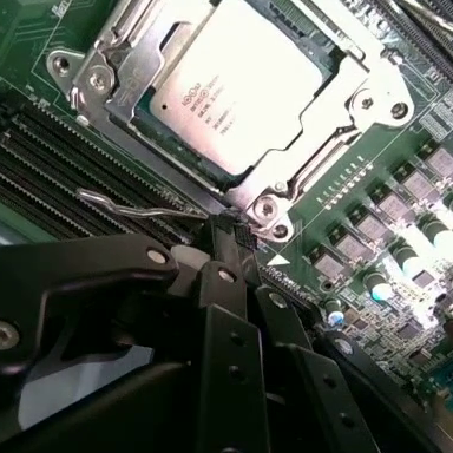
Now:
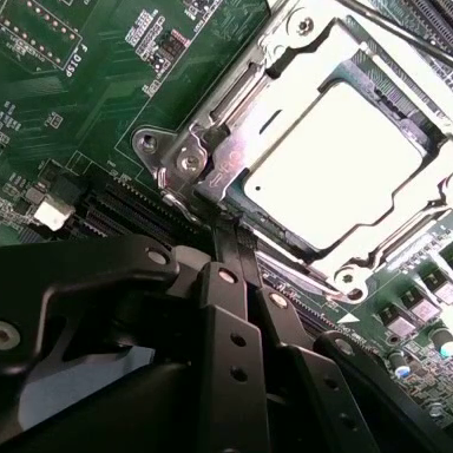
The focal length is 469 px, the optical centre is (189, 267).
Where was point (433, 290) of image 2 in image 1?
[356, 225]
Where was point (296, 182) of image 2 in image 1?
[201, 101]
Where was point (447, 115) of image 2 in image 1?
[348, 35]
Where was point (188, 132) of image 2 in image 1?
[94, 50]
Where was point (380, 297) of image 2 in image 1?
[308, 237]
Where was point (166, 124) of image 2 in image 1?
[77, 46]
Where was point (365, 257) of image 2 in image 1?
[284, 189]
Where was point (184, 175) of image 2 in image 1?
[94, 94]
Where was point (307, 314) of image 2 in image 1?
hidden
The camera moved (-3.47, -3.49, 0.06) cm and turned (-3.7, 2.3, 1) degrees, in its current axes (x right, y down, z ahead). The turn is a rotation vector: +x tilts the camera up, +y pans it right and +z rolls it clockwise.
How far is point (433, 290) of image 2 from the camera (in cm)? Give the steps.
In image 1: (356, 225)
Lens distortion: small
Without the rotation = (356, 225) rotated by (3.7, -2.3, -1) degrees = (335, 192)
Parallax in x = 335 - 433 = -98 px
Pixels from centre = 335 - 189 = 146 px
Depth = (focal length * move right - pixels from centre * move ahead) / parallax = (469 * (-3.47) - 146 * 0.06) / (-98) = (-1627.43 - 8.76) / (-98) = -1636.19 / (-98) = 16.7 cm
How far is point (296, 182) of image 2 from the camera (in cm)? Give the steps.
In image 1: (201, 101)
Lens distortion: small
Without the rotation = (201, 101) rotated by (3.7, -2.3, -1) degrees = (179, 66)
Parallax in x = 179 - 296 = -117 px
Pixels from centre = 179 - 189 = -10 px
Depth = (focal length * move right - pixels from centre * move ahead) / parallax = (469 * (-3.47) - (-10) * 0.06) / (-117) = (-1627.43 - (-0.6)) / (-117) = -1626.83 / (-117) = 13.9 cm
